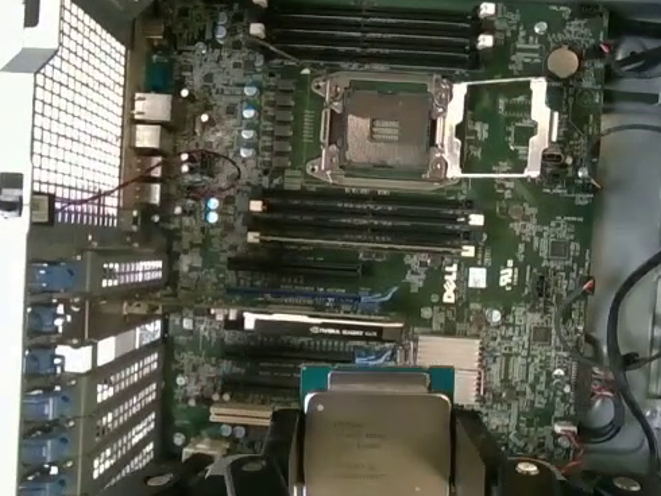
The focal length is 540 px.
between pixel (x=93, y=115) and pixel (x=2, y=334) which is further from camera
Pixel (x=93, y=115)

I'm wondering how far the cpu seen at (x=375, y=454) is from pixel (x=592, y=143).
29.0cm

Of pixel (x=645, y=336) and the cpu seen at (x=375, y=454), which is a longer way from the camera?
Pixel (x=645, y=336)

Say the depth of pixel (x=109, y=159).
31.8cm

How far back from the lens is pixel (x=592, y=143)?
35.6cm

